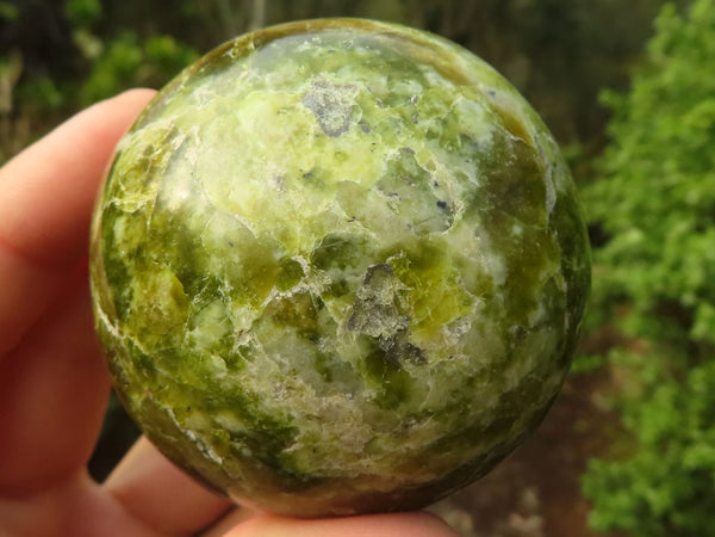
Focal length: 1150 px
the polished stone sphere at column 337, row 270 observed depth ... 0.128 meters
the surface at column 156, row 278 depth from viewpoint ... 0.135 meters
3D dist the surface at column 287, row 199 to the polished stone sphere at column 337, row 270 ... 0.010 meters
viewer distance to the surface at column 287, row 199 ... 0.129 meters
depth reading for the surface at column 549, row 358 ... 0.139 meters
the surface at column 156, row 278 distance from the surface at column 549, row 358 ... 0.048 meters
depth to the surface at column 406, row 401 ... 0.131 meters
